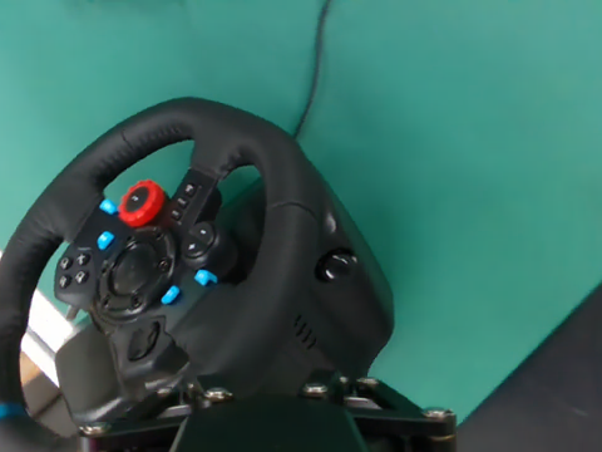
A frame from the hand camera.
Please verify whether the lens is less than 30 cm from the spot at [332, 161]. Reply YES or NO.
NO
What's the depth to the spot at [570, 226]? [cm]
~53.3 cm
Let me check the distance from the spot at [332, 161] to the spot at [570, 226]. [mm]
~224 mm
